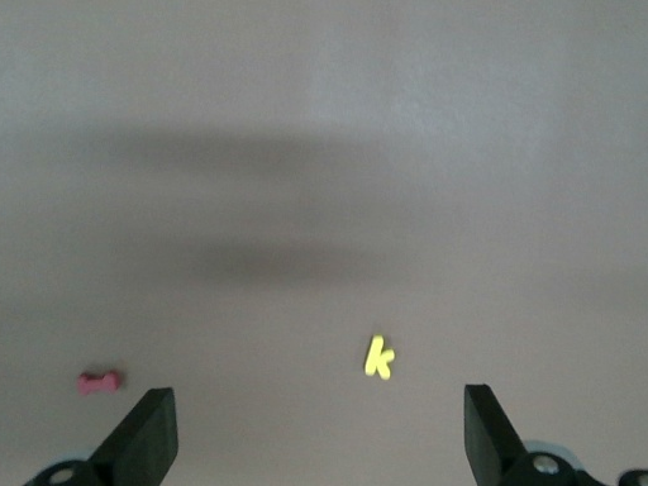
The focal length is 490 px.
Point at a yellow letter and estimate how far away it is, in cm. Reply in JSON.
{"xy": [379, 357], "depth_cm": 40.5}
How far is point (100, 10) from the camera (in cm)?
36.1
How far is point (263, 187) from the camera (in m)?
0.386
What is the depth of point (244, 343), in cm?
40.8
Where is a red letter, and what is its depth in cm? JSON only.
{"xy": [99, 384], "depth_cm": 40.2}
